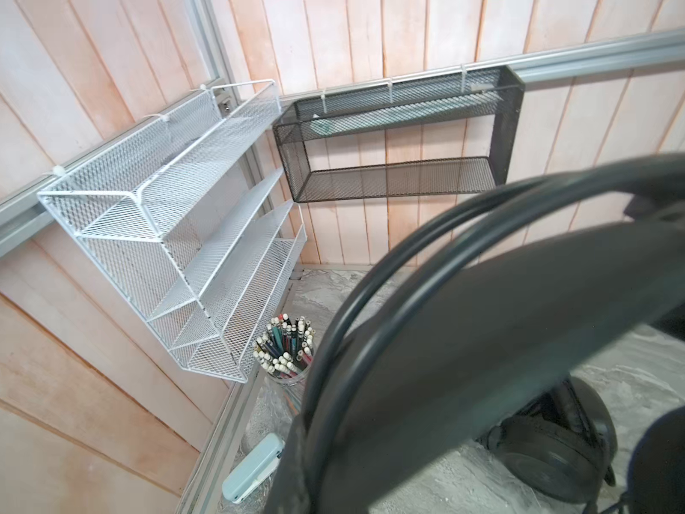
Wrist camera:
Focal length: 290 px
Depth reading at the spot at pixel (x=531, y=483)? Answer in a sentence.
The spot at pixel (x=531, y=483) sits 386mm from the camera.
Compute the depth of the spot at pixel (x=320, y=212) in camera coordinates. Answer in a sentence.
The depth at the spot at pixel (x=320, y=212) is 707mm.
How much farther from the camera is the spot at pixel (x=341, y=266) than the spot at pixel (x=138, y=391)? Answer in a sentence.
Along the optical axis, the spot at pixel (x=341, y=266) is offset behind the spot at pixel (x=138, y=391) by 377mm.
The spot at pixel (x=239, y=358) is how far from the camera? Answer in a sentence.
Judging by eye, the spot at pixel (x=239, y=358) is 383mm from the camera.
